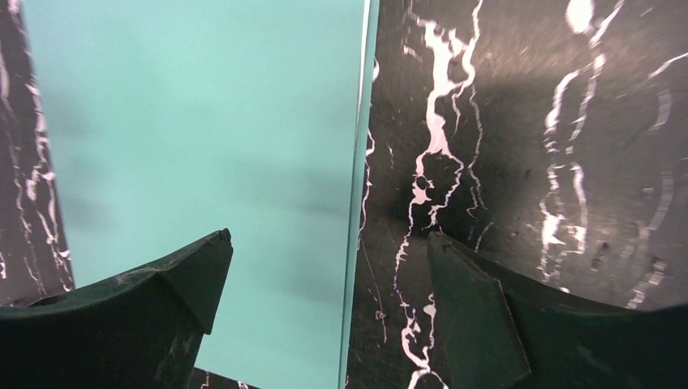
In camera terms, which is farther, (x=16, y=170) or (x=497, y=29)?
(x=16, y=170)

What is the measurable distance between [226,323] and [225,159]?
0.128 meters

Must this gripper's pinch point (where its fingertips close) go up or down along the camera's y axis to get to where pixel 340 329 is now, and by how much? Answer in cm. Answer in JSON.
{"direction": "down", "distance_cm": 6.8}

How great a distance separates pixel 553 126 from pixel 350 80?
0.099 metres

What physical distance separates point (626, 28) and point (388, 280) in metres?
0.163

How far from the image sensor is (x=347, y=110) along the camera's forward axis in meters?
0.188

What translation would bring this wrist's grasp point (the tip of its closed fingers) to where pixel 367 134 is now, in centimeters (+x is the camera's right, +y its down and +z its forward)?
(2.0, -5.2, 4.0)

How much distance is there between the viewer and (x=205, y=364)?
287mm

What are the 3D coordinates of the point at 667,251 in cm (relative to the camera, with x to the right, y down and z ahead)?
(14.4, 2.4, 15.6)

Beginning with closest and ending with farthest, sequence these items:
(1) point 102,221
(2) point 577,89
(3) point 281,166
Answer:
(2) point 577,89 < (3) point 281,166 < (1) point 102,221

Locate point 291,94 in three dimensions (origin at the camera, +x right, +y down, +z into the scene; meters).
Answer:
(-0.030, -0.058, 0.197)

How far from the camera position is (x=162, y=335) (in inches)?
3.66

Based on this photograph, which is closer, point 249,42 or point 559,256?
point 559,256

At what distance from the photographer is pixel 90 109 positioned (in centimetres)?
25.8

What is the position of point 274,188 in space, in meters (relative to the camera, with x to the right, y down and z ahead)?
(-0.043, -0.006, 0.217)

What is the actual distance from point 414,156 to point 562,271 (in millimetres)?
93

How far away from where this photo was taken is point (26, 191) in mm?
320

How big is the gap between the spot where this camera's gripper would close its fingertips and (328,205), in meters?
0.059

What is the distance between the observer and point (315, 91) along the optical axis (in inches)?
7.54

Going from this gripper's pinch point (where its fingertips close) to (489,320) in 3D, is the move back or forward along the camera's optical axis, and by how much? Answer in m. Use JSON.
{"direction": "back", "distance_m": 0.063}

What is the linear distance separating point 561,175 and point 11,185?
1.456ft

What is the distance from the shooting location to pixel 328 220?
8.24 inches

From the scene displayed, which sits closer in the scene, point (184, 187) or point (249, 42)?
point (249, 42)

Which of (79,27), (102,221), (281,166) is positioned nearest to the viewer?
(281,166)

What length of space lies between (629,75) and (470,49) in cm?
6.5

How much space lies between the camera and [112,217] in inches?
11.10

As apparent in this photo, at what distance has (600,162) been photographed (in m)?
0.156
